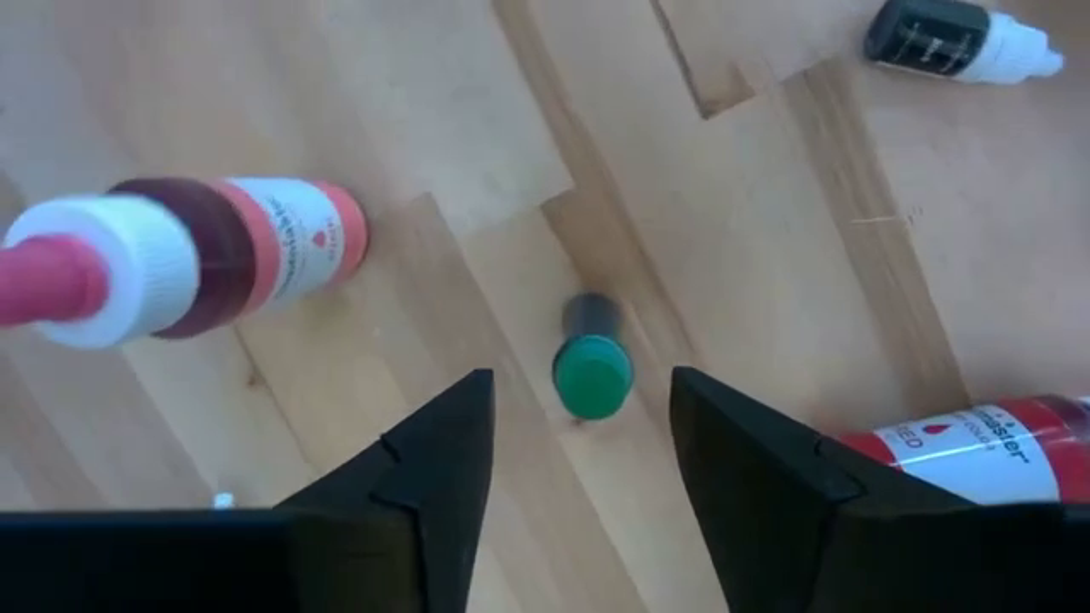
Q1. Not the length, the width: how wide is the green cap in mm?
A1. Approximately 18 mm

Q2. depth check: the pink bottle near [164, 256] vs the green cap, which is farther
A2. The green cap

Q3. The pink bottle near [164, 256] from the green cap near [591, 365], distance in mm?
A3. Approximately 89 mm

